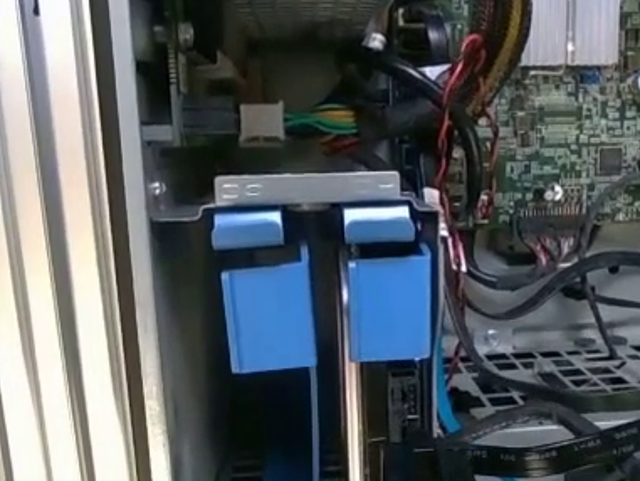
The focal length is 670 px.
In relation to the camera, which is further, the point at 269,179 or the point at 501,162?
the point at 501,162

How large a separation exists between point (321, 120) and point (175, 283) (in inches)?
3.41

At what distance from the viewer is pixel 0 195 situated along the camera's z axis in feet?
1.034

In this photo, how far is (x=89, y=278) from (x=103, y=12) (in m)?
0.202

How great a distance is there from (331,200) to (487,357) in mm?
176

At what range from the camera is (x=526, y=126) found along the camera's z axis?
292mm

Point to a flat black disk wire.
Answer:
(624, 433)

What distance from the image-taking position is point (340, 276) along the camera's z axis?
169mm

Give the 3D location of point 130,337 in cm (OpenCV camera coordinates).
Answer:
(-4.3, 2.2, 15.4)

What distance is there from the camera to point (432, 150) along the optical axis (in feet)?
0.822

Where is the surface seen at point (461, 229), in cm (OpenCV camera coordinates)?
(6.4, -0.5, 30.0)

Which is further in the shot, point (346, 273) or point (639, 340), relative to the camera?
point (639, 340)

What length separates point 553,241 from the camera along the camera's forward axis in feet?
0.975

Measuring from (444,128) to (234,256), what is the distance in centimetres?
10.4

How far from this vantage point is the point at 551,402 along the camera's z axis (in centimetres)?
23.4

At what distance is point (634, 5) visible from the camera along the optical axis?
0.944ft

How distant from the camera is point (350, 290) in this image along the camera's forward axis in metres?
0.162

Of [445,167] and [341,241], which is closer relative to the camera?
[341,241]
